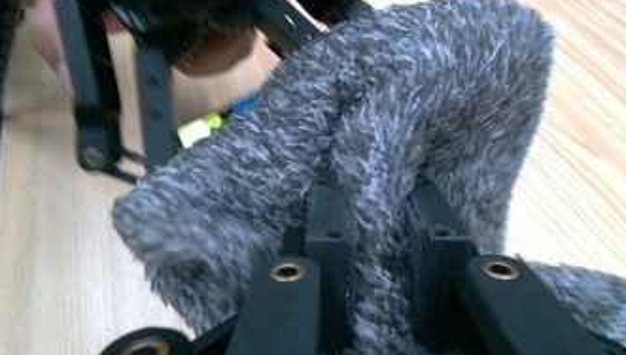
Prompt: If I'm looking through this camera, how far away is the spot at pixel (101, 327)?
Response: ~19.6 centimetres.

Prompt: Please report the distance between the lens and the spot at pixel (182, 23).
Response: ~13.3 centimetres.

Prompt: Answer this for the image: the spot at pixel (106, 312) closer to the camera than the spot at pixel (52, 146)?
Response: Yes.

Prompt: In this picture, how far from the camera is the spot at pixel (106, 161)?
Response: ~13.4 centimetres.

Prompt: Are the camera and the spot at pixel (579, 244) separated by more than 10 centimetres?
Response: Yes.

